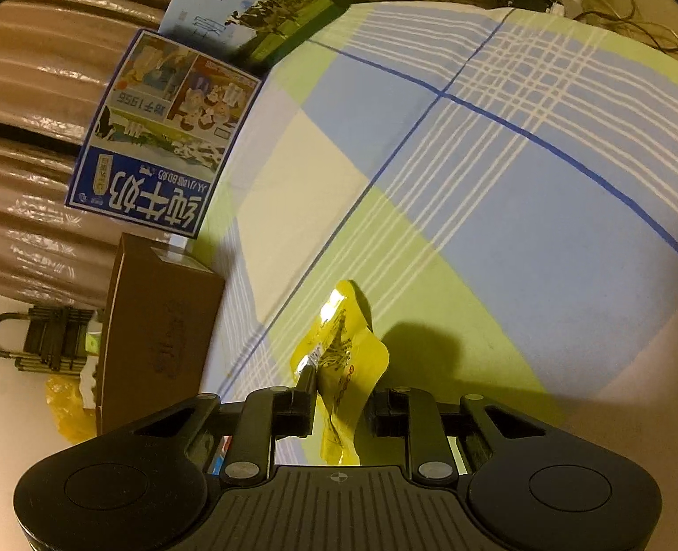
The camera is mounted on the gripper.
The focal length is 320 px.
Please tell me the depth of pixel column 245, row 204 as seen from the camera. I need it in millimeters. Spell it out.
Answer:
Three hundred fifty-eight millimetres
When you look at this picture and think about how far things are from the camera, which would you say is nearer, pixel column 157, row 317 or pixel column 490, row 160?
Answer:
Pixel column 490, row 160
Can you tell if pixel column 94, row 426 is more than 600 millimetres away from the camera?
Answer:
Yes
